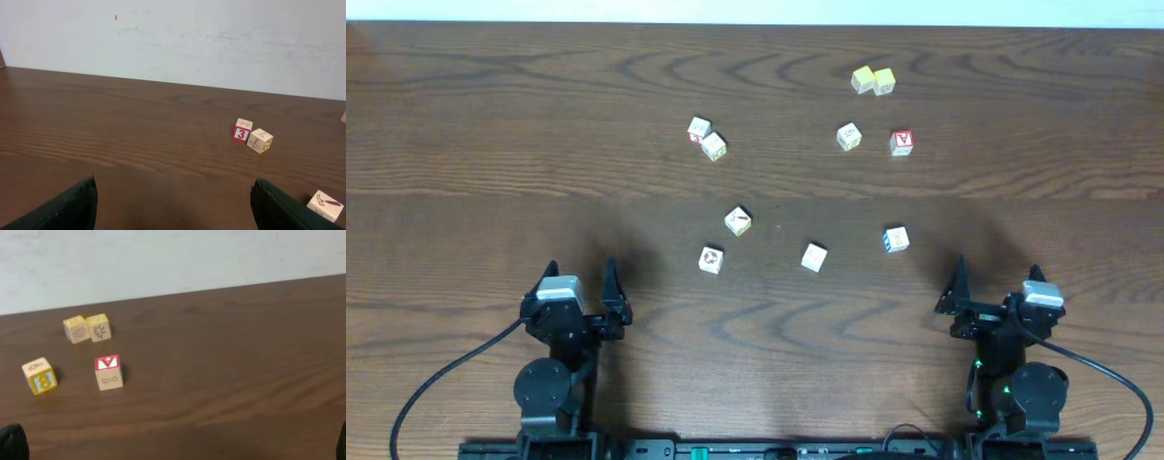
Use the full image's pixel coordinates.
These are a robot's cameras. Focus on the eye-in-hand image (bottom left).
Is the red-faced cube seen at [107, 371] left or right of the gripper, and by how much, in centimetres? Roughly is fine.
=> 8 centimetres left.
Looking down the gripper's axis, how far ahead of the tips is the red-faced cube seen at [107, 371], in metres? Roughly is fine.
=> 0.25 metres.
